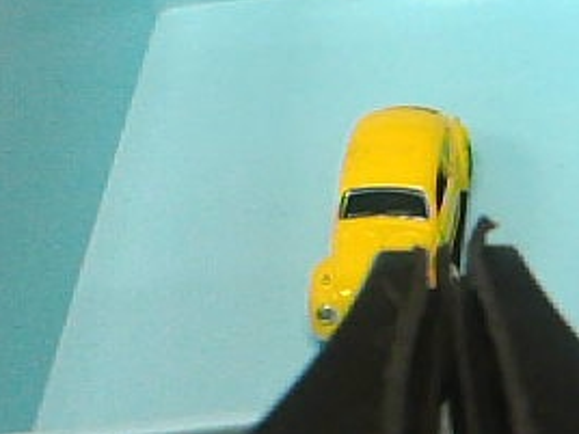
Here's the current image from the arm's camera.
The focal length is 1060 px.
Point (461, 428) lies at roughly 114 mm from the camera.
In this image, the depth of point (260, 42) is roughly 488 mm.
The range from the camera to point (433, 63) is 455 mm.
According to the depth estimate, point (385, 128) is 370 mm from the camera.
